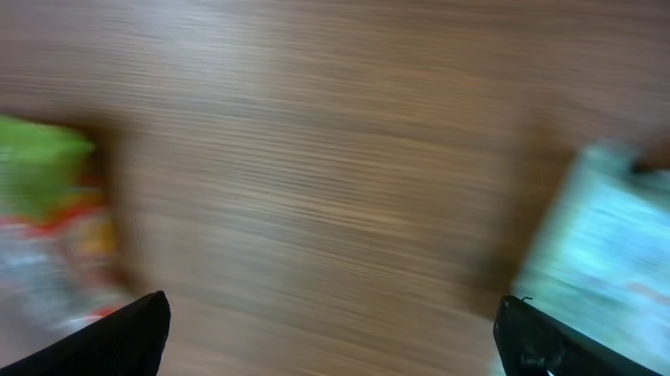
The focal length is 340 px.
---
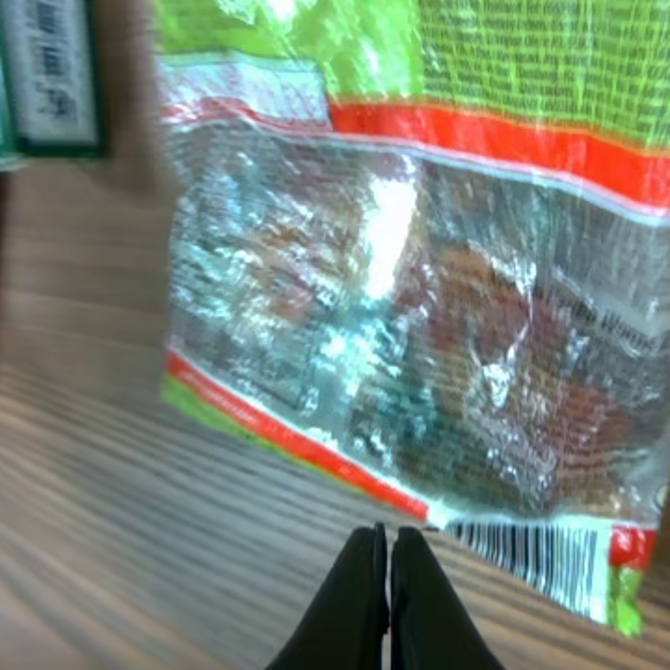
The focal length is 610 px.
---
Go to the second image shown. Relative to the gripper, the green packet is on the left.
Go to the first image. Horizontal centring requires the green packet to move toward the right.
